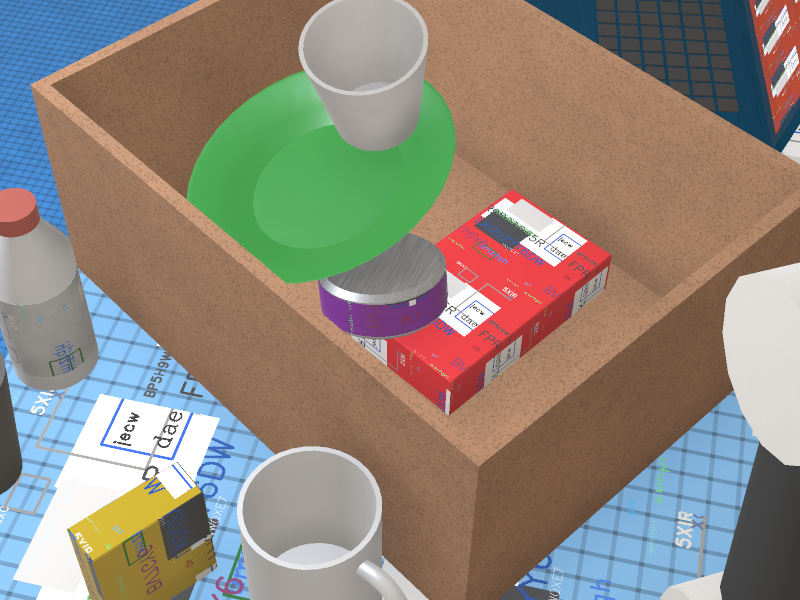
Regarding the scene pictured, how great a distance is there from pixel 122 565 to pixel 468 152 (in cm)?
45.3

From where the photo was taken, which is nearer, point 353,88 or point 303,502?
point 303,502

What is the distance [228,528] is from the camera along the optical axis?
31.41 inches

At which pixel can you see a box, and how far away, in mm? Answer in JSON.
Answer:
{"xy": [496, 299], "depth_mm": 875}

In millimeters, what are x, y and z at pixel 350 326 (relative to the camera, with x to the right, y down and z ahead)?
(-32, 17, 824)

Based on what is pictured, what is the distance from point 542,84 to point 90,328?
35.5cm

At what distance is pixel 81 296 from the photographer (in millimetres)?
838

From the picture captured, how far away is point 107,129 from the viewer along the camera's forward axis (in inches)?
34.44

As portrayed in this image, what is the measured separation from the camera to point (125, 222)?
0.82 m

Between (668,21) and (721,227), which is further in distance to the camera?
(668,21)

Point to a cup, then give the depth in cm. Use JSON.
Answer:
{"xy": [367, 62], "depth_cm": 87.5}

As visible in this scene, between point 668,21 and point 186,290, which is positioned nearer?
point 186,290

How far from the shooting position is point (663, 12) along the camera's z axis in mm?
1142

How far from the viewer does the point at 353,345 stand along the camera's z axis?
2.220 ft

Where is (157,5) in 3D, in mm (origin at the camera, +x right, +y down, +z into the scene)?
(-518, -630, 2740)

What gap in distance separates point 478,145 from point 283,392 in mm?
318

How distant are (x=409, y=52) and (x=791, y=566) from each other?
18.37 inches

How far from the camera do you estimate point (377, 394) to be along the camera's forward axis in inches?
26.39

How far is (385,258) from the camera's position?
2.764 ft
